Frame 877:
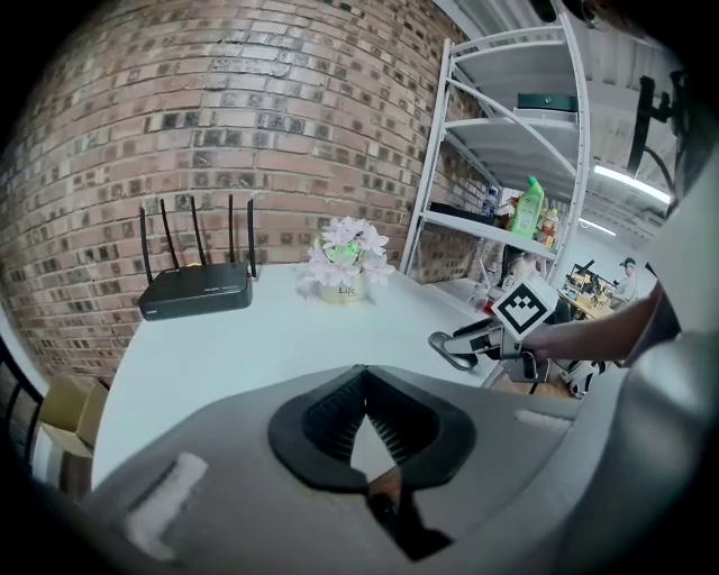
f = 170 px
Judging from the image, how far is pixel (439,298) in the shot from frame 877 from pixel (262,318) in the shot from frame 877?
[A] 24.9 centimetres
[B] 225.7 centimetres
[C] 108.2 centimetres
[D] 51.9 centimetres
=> [D]
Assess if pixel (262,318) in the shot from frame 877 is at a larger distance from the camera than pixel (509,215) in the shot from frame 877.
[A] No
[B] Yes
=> [A]
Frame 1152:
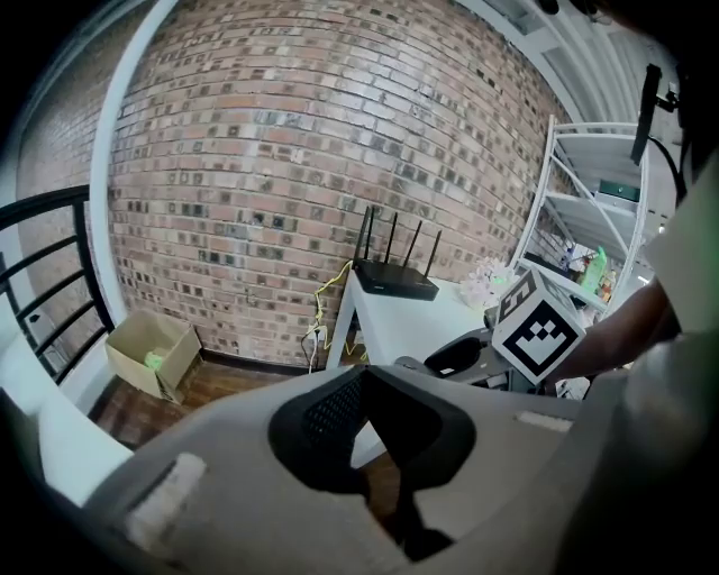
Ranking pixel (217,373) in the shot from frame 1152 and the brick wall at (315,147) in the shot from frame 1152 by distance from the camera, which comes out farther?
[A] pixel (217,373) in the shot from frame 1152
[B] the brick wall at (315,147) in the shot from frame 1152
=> [A]
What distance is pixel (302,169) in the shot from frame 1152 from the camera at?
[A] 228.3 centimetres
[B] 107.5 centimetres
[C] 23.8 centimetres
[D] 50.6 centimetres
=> [D]
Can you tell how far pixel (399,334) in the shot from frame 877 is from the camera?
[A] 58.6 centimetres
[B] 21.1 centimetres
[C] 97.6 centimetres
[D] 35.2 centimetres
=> [D]
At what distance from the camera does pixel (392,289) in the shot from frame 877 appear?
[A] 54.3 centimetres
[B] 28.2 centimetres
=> [A]
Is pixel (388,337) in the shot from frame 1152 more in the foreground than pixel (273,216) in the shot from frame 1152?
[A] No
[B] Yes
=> [B]
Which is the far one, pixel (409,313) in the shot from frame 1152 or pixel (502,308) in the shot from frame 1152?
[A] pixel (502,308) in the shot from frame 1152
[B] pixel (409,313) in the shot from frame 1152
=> [B]
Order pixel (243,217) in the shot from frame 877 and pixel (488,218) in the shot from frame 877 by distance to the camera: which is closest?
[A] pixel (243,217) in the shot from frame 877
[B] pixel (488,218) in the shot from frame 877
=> [A]
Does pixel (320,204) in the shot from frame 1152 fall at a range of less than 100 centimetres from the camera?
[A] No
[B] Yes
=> [B]
